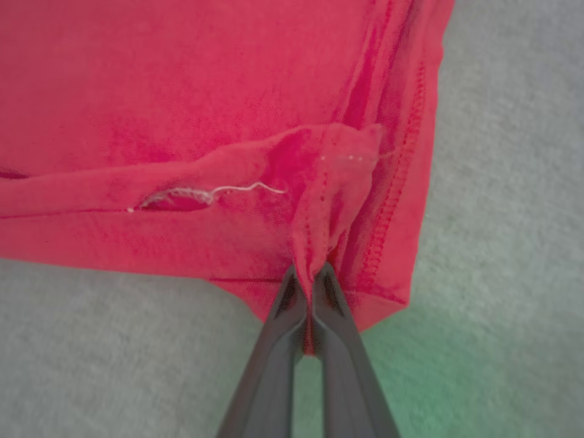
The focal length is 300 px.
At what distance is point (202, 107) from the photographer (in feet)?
0.396

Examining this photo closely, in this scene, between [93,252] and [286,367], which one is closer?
[286,367]

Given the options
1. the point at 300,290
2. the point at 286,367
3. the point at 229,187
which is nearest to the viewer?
the point at 286,367

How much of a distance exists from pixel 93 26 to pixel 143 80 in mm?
37

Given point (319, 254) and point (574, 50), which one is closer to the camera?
point (319, 254)

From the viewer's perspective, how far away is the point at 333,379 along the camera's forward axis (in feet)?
0.201

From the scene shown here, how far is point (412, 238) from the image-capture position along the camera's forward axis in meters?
0.106

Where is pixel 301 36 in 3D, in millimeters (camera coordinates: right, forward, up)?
(4, 121, 74)

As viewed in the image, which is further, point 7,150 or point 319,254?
point 7,150

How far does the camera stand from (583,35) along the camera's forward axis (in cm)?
13.3

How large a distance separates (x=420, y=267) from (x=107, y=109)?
0.138m

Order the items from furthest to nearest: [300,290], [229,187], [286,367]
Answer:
1. [229,187]
2. [300,290]
3. [286,367]

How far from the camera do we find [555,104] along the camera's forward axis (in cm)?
12.2

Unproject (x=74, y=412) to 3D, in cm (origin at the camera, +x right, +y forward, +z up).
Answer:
(-7.8, 10.8, -7.0)

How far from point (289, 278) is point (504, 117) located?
0.365 ft

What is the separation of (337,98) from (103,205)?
9.8 cm

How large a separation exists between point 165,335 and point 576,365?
0.492 feet

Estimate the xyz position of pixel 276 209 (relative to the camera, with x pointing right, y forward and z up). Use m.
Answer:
(-0.005, 0.105, 0.003)

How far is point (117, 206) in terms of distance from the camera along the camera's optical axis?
114 mm

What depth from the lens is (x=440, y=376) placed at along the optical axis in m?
0.101

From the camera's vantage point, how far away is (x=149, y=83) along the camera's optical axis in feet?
0.406

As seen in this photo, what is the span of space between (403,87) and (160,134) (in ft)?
0.313

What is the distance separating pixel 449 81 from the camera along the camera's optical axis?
123mm
